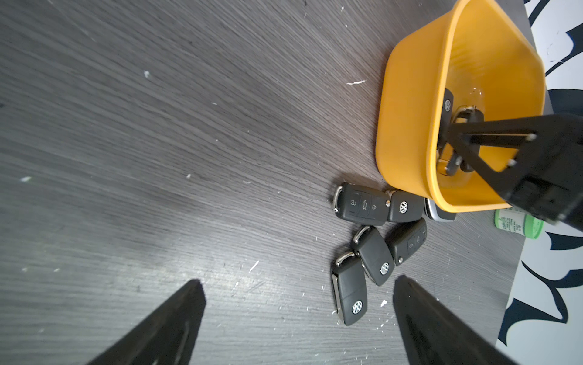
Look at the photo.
in gripper-cam coordinates, is the yellow box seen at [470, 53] an up move or a down move?
Options: down | up
Answer: up
Does the black car key seen at [369, 246] lie closer than 0.08 meters to the tips of the claw?
Options: No | Yes
Answer: No
left or right of the jaws: the yellow box
Options: right | left
Answer: right
How far is the yellow box in front of your fingers, counting only the direction they point?
Options: 0.131 meters | 0.204 meters
Answer: 0.204 meters
